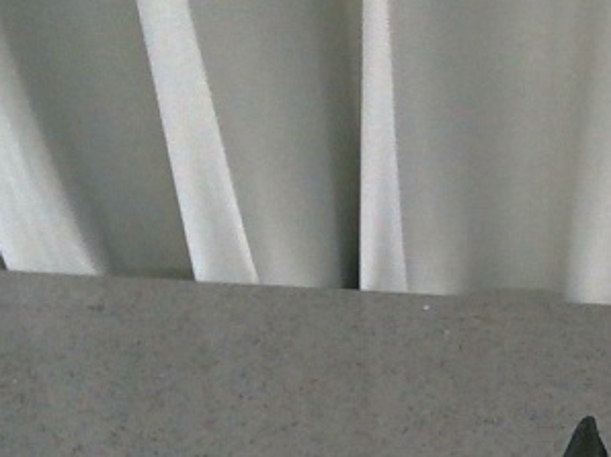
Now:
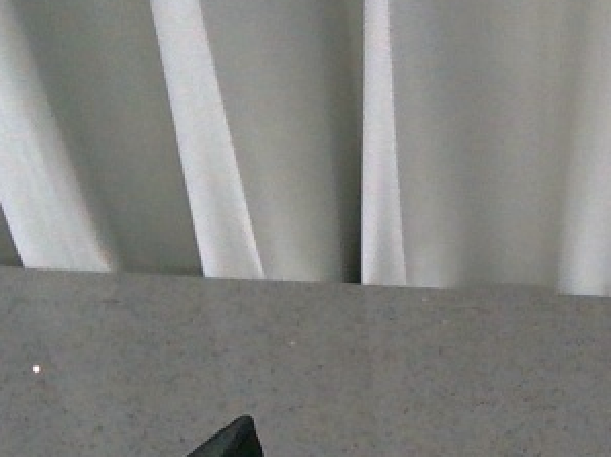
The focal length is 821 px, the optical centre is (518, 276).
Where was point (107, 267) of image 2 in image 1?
[93, 270]
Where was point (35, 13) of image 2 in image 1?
[13, 3]
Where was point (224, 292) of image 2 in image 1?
[215, 298]
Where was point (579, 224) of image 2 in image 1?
[589, 229]
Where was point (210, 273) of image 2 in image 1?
[200, 277]
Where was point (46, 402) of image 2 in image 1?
[24, 418]
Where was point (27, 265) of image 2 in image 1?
[9, 267]
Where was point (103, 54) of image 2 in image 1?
[86, 47]
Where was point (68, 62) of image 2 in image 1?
[49, 56]
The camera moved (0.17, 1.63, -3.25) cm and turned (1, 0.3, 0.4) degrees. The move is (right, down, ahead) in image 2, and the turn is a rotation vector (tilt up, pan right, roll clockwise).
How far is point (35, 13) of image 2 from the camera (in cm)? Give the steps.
In image 1: (13, 3)
Lens distortion: too large to triangulate
Estimated depth ≈ 55.0 cm
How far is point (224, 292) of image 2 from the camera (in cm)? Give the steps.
In image 1: (215, 298)
Lens distortion: small
Corrected for the turn = (215, 298) rotated by (-1, -0.3, -0.4) degrees = (210, 315)
Shift in y = 315 − 292 = 23 px
Pixels from centre = 315 − 276 = 39 px
Depth = (focal length × move down − pixels from centre × move ahead) ÷ shift = (821 × 1.63 − 39 × (-3.25)) ÷ 23 = (1338.23 − (-126.75)) ÷ 23 = 1464.98 ÷ 23 = 63.7 cm
